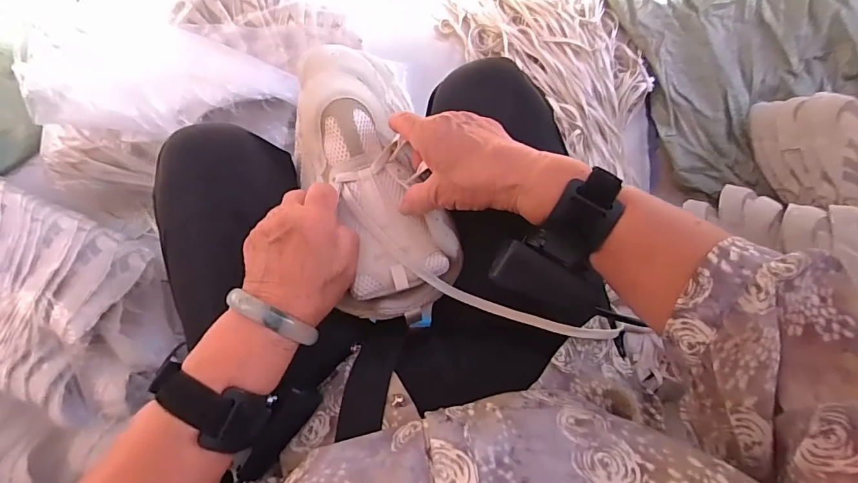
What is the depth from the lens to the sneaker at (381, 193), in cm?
40.6
